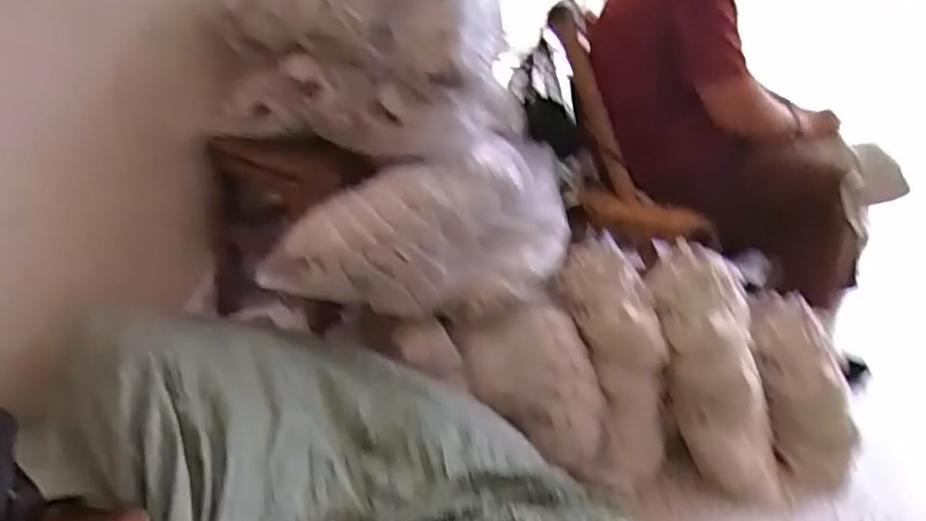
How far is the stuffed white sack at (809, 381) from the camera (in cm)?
129.4
